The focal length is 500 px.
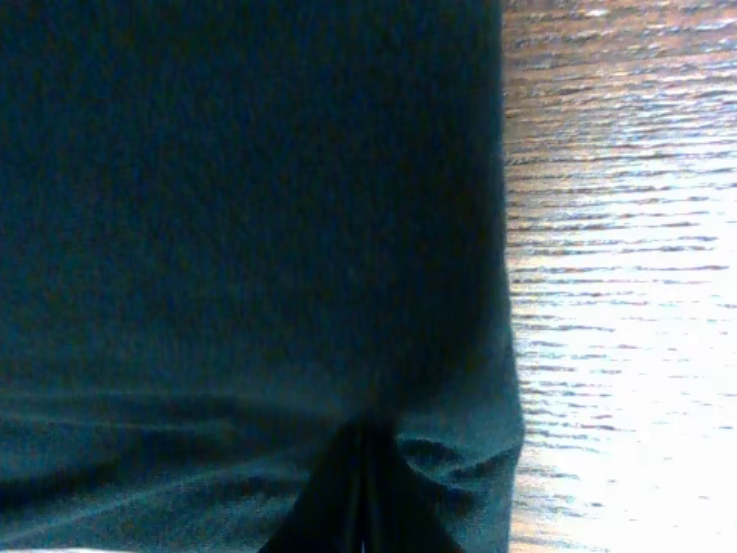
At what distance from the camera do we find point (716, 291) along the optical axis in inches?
2.89

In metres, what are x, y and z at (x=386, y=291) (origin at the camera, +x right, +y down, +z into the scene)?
(0.003, 0.002, 0.081)

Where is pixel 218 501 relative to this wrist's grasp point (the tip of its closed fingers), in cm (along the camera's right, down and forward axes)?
(-3.2, 1.5, 1.4)

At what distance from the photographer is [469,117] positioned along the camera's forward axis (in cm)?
6.8

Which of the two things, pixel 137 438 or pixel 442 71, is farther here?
pixel 137 438

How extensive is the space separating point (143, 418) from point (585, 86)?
0.321 ft

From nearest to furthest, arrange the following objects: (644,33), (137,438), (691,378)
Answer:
(644,33) < (691,378) < (137,438)

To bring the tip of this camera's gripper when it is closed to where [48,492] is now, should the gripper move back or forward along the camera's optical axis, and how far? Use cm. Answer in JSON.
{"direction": "forward", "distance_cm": 2.0}

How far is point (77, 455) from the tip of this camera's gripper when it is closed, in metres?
0.064

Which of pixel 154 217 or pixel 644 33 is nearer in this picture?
pixel 644 33

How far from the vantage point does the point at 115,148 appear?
77mm

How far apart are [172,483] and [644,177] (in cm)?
10.6

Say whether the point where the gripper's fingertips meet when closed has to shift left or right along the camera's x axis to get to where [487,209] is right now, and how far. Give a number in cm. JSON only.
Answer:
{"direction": "right", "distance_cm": 1.9}

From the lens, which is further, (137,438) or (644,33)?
(137,438)

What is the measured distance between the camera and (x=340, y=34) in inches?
2.57

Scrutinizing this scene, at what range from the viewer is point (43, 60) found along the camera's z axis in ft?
0.237

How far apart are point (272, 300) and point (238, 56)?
38 mm

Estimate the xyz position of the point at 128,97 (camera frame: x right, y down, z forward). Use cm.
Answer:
(-3.6, -2.6, 7.3)

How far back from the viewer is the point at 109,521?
117mm

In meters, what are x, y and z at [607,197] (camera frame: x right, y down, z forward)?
(0.034, -0.011, 0.070)

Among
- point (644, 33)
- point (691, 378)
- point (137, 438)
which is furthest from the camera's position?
point (137, 438)

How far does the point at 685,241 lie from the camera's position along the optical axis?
7.1cm

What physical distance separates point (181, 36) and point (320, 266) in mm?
39

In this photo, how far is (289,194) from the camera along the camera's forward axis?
7.6 centimetres

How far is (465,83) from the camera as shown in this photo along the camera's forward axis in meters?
0.066

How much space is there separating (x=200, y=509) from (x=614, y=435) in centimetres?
8.8
